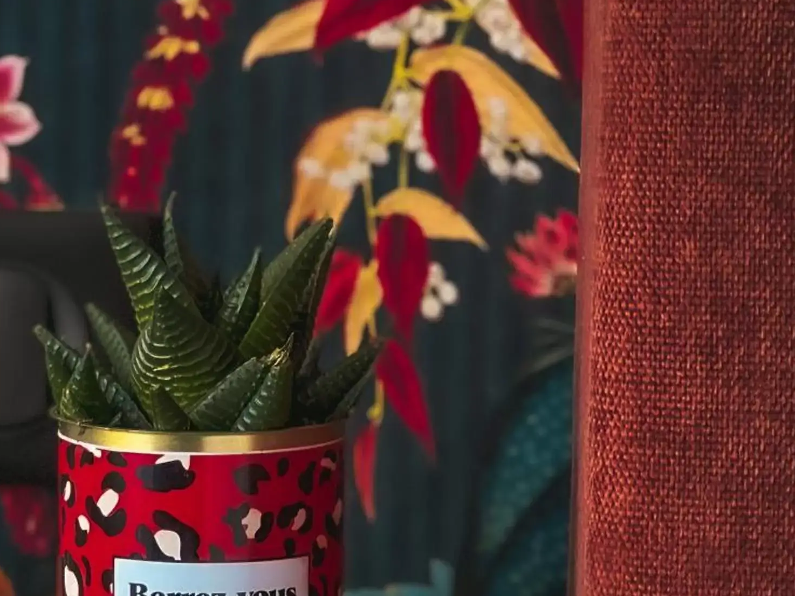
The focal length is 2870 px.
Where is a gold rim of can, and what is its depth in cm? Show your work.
Pixel: (202, 441)
Opposite edges: (63, 438), (341, 438)
Size in pixels = 341 - 63 = 278 px
Real size ≈ 6.9 cm
Depth = focal length · real size / size in pixels = 2870 · 6.9 / 278 = 71.2 cm
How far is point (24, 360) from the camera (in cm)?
81.3
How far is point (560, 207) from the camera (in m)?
0.81
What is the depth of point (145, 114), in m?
0.82
